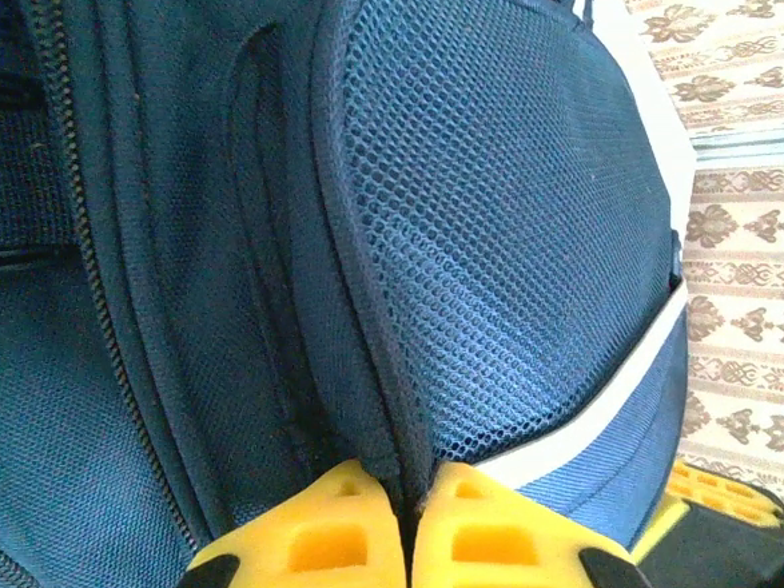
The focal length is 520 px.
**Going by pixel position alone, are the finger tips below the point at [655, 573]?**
No.

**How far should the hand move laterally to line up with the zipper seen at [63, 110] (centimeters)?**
About 6.4 cm left.

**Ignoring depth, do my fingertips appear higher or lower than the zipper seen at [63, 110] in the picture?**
The fingertips are lower in the picture.

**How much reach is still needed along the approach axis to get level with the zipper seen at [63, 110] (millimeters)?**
Estimated 31 mm.

